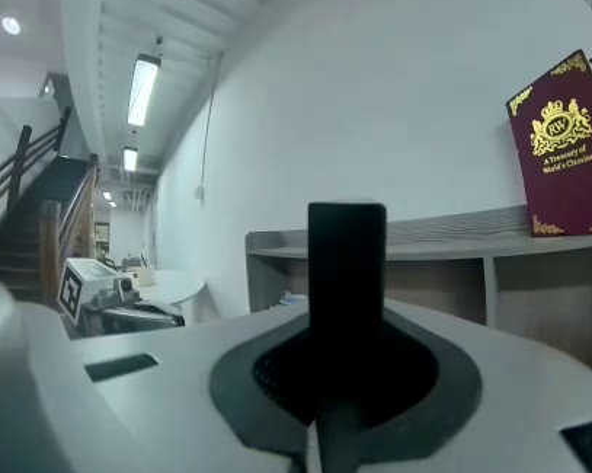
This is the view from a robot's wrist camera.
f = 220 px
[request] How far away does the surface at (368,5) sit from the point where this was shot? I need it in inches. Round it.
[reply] Close to 17 inches.
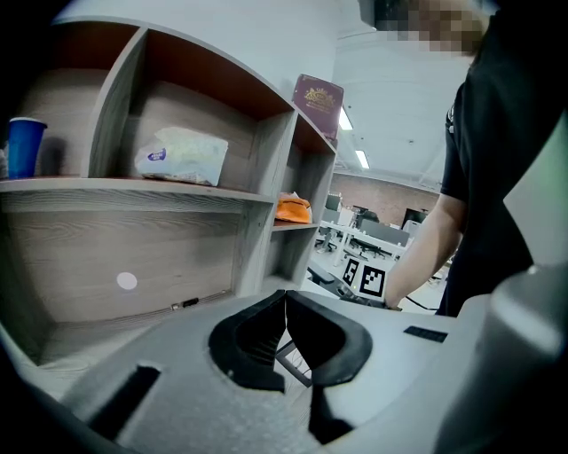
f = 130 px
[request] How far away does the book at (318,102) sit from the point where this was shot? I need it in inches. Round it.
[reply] Close to 13 inches.
